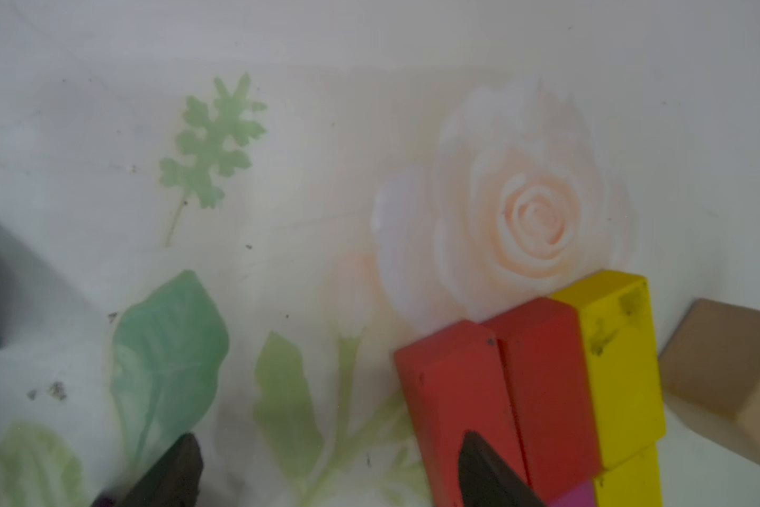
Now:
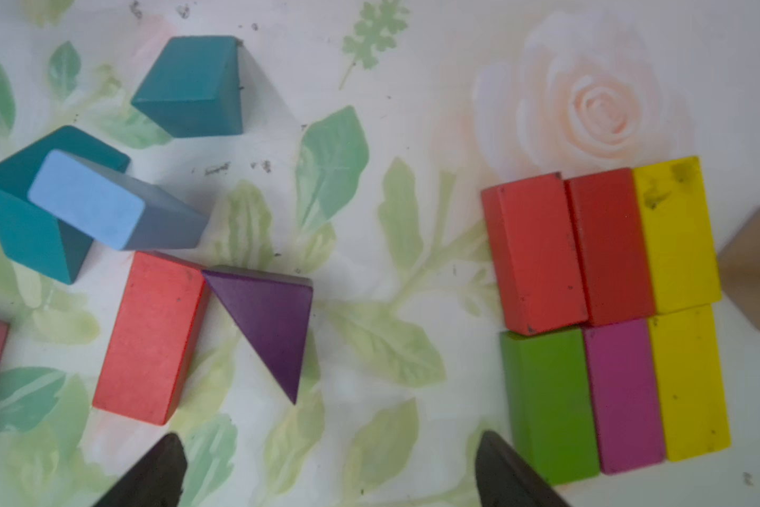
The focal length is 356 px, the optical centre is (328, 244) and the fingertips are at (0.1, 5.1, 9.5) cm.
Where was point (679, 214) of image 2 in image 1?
[626, 352]
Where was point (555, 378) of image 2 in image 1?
out of view
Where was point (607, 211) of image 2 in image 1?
[550, 366]
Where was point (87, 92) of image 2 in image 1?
out of view
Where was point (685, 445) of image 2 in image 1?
out of view
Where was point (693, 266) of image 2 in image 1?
[638, 406]
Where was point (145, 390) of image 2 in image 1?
out of view
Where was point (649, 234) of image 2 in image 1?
[594, 384]
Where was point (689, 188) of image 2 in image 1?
[636, 321]
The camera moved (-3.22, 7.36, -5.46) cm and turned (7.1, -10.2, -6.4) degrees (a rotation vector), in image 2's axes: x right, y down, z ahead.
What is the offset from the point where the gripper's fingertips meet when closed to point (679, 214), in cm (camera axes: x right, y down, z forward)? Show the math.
In image 1: (626, 352)
Lens distortion: small
Corrected for the turn = (626, 352) rotated by (-7.1, 10.2, 6.4) degrees = (757, 476)
Parallax in y = 476 − 214 = 262 px
Pixels from centre = 476 − 244 = 232 px
Depth = (focal length × move down − pixels from centre × move ahead) ÷ parallax = (356 × 7.36 − 232 × (-5.46)) ÷ 262 = (2620.16 − (-1266.72)) ÷ 262 = 3886.88 ÷ 262 = 14.8 cm
Right of the camera = (x − centre x) × depth ÷ focal length = (679 − 328) × 14.8 ÷ 356 = 14.6 cm
Down from the camera = (y − centre y) × depth ÷ focal length = (214 − 244) × 14.8 ÷ 356 = -1.2 cm
From the fingertips = (right, down, depth) − fingertips = (14.6, -1.2, 14.8) − (0.1, 5.1, 9.5) = (14.5, -6.3, 5.3) cm
Between the fingers? no
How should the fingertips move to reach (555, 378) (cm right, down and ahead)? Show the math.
In image 1: out of view, so can't triangulate
Estimated depth ≈ 15.0 cm
Right of the camera ≈ 9.6 cm
Down from the camera ≈ 5.3 cm
From the fingertips = (right, down, depth) − fingertips = (9.6, 5.3, 15.0) − (0.1, 5.1, 9.5) = (9.5, 0.2, 5.5) cm
Between the fingers? no
